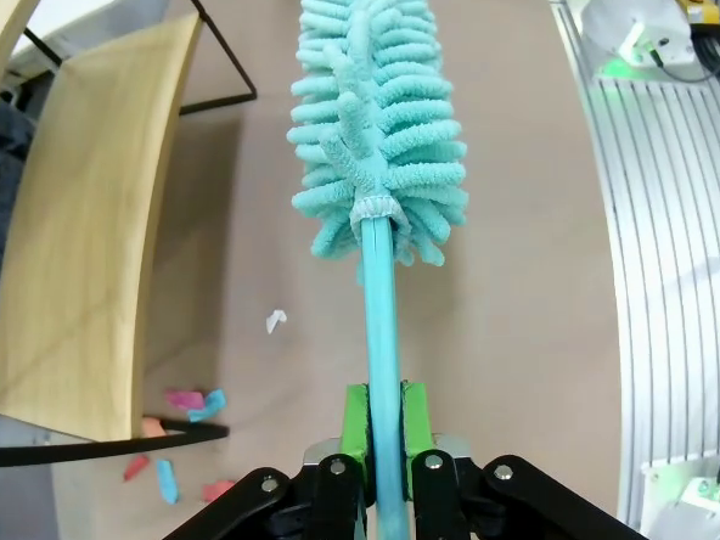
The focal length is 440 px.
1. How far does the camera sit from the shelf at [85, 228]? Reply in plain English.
Depth: 32.4 centimeters.
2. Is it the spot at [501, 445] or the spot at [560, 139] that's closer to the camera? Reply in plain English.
That's the spot at [501, 445].
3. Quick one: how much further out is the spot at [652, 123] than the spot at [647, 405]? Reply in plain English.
Roughly 9.5 centimeters.
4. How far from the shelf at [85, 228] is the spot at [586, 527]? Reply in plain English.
Straight line: 38.8 centimeters.
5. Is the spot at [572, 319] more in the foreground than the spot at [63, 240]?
no
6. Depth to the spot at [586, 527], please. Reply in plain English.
About 7.2 centimeters.
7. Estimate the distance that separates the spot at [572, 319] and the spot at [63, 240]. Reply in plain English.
It's about 47.5 centimeters.
